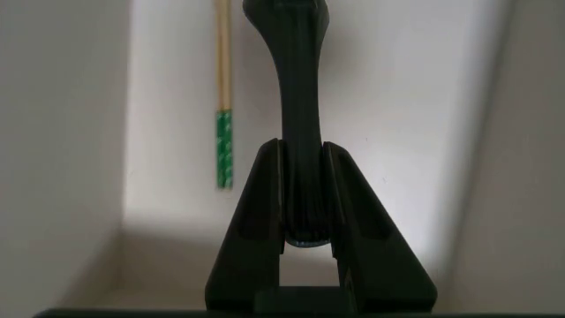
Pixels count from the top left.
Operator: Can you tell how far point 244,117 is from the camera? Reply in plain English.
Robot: The depth of point 244,117 is 230 millimetres.
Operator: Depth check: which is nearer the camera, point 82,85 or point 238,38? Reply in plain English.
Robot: Checking point 82,85 against point 238,38, the one with less depth is point 82,85.
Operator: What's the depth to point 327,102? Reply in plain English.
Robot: The camera is separated from point 327,102 by 222 millimetres.
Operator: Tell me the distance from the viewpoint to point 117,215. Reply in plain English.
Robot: The camera is separated from point 117,215 by 255 millimetres.
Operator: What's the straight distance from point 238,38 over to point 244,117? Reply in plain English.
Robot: The direct distance between point 238,38 and point 244,117 works out to 61 millimetres.
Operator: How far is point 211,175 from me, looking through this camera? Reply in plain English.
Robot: The estimated depth of point 211,175 from the camera is 242 millimetres.
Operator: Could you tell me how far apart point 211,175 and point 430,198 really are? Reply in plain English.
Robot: Going straight from point 211,175 to point 430,198 covers 177 millimetres.
